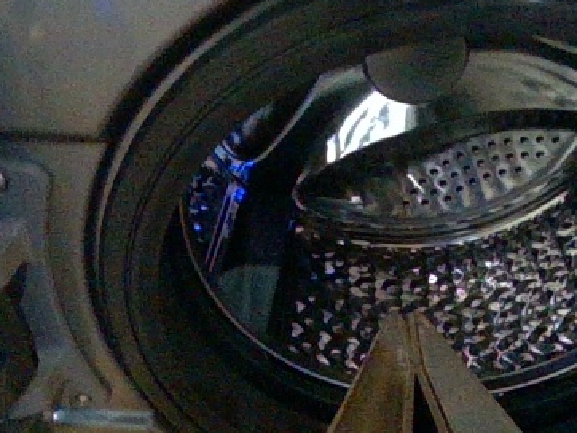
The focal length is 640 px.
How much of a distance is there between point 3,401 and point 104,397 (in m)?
0.067

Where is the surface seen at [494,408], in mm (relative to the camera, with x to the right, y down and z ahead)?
(25, 23, 76)

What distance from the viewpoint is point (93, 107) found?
0.825 ft

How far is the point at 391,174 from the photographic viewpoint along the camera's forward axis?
777 mm

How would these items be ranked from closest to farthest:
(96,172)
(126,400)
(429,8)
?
1. (429,8)
2. (96,172)
3. (126,400)

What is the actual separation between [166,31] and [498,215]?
2.038ft

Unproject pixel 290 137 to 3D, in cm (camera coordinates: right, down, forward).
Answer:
(0.4, -9.5, 77.0)

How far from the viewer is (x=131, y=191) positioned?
27.4 cm

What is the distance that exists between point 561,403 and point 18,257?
1.156ft

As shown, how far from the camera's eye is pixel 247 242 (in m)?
0.698

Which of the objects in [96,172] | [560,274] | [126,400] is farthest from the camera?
[560,274]

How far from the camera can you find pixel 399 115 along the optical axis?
28.94 inches

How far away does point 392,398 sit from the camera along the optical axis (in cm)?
7.6

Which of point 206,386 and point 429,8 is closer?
point 429,8

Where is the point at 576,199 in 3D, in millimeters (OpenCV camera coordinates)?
(337, -20, 720)

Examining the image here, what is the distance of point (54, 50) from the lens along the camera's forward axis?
23.7 cm

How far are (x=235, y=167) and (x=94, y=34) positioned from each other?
55.4 cm

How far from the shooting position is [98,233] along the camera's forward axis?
0.290 metres

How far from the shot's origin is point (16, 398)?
0.308 meters

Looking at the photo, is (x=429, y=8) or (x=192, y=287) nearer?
(x=429, y=8)

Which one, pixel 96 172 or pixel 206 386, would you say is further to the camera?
pixel 206 386

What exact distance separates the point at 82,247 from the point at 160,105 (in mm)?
86

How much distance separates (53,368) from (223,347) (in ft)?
0.369
